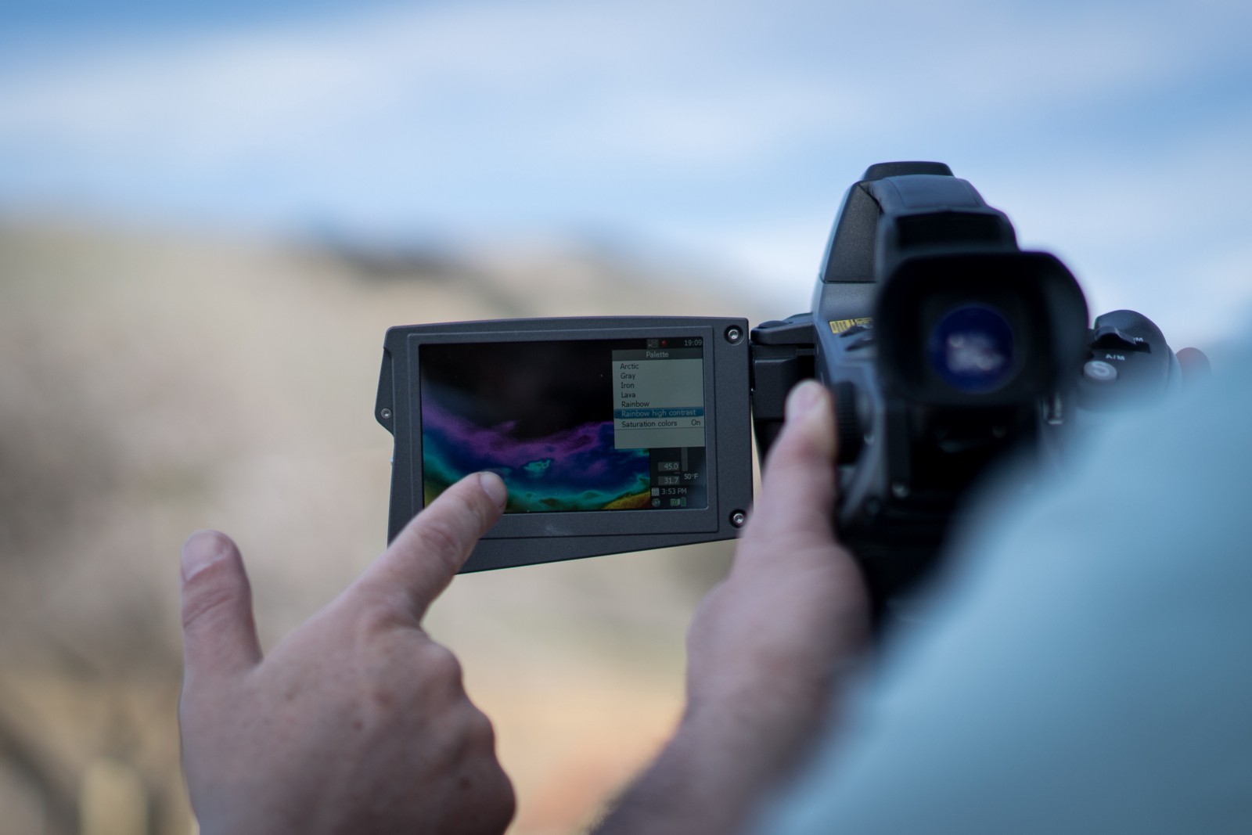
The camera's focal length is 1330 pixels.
**Question:** which is bigger between the flir infrared camera at pixel (x=700, y=388) and the screen bezel at pixel (x=590, y=522)
Reply in plain English.
**Answer:** The flir infrared camera, at its longest.

**Question:** From this photo, how wide is the blue lens element at pixel (x=973, y=350), in centimetres? Reply in plain English.
**Answer:** Looks like 2.8 cm.

**Question:** Depth-wise, the screen bezel at pixel (x=590, y=522) or the blue lens element at pixel (x=973, y=350): which comes first? Reply in plain English.
**Answer:** Should be the blue lens element.

